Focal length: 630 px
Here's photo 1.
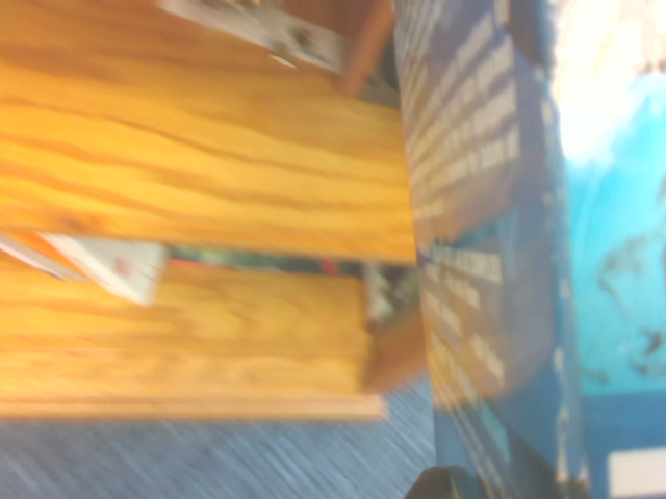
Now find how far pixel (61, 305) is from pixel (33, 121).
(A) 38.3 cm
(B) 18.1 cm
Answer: (A)
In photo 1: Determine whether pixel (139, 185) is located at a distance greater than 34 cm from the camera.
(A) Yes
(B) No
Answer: (A)
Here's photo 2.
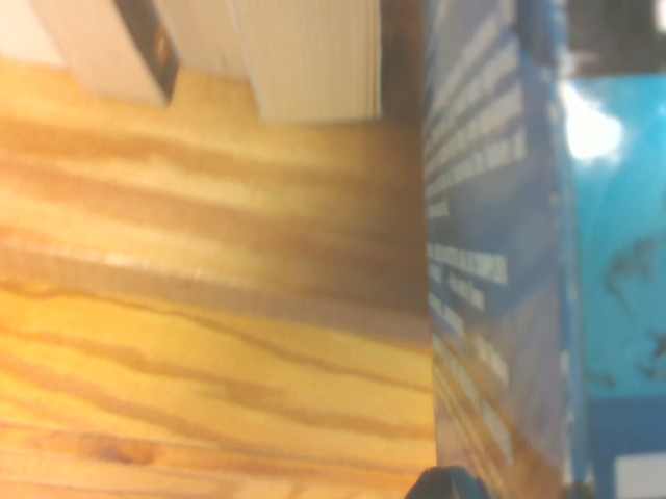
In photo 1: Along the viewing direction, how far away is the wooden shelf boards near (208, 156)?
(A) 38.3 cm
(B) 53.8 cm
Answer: (B)
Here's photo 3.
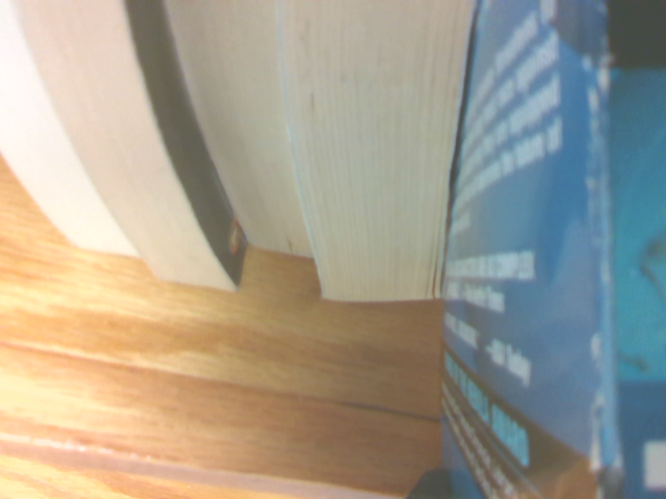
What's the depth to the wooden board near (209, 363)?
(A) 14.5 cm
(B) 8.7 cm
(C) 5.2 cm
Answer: (A)
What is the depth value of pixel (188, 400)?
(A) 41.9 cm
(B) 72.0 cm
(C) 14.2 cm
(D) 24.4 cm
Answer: (C)
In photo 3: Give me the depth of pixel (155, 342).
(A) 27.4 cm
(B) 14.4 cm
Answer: (B)
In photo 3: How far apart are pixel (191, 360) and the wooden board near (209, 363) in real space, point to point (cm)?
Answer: 0.4 cm
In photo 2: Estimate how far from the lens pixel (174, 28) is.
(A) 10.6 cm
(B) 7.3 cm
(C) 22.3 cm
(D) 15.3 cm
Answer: (D)
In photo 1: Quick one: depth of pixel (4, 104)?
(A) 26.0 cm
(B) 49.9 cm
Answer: (B)
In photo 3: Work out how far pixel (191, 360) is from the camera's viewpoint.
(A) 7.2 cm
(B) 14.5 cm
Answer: (B)
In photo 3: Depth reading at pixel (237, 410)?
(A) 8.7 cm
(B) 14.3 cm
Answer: (B)
